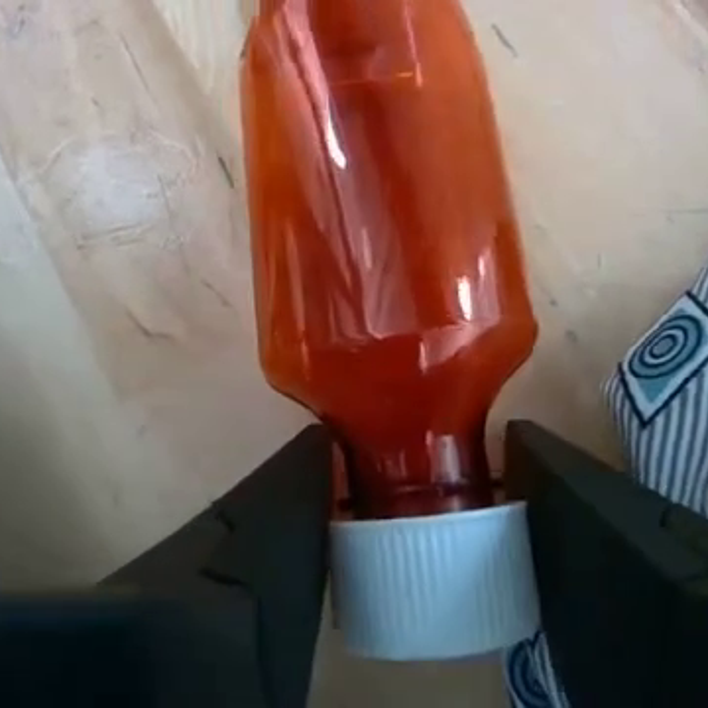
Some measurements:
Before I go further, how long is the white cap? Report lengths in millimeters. 27
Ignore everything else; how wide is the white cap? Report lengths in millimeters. 19
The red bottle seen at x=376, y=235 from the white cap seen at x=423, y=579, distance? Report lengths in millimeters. 47
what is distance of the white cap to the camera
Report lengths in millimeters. 84
